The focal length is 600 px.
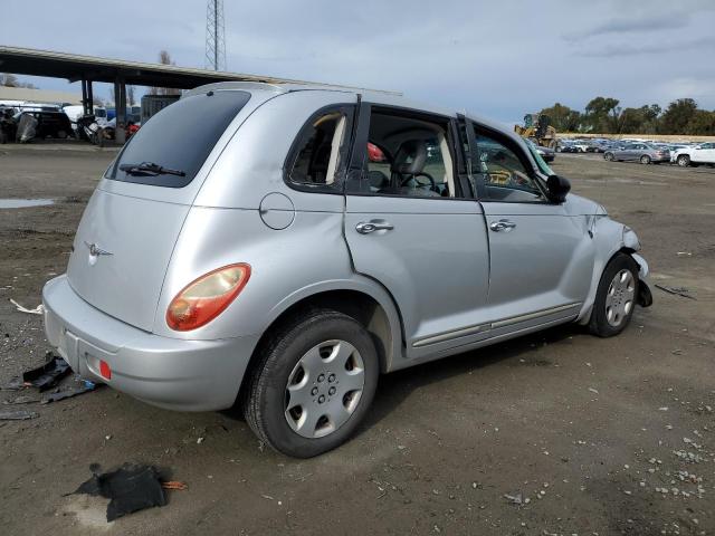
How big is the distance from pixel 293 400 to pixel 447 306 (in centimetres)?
113

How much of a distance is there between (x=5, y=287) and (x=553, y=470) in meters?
5.24

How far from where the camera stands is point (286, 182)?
2.92 m

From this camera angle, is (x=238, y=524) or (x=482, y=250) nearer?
(x=238, y=524)

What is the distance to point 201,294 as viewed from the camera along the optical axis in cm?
266

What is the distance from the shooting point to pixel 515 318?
4.04 meters

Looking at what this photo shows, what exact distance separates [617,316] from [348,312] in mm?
2858

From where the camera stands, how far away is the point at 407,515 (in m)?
2.69

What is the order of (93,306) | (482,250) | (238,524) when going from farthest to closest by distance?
(482,250) > (93,306) > (238,524)

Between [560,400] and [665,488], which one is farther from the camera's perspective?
[560,400]

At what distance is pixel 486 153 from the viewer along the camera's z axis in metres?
4.06

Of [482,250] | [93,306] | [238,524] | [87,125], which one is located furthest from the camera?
[87,125]

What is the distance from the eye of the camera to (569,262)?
4.38 m

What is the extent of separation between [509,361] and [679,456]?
4.73 ft

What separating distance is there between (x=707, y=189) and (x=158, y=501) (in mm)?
24611

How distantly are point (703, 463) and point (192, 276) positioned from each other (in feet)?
9.17

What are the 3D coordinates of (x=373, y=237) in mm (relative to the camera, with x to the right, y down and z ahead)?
(85, -161, 3154)

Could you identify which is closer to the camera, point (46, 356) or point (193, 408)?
point (193, 408)

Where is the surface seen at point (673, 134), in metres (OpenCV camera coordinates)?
(41.52, -17.56, 79.31)

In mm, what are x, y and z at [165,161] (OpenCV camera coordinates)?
(-991, -552, 3117)

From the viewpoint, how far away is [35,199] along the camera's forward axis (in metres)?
12.0

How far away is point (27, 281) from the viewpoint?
6023mm

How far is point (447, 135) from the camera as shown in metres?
3.77
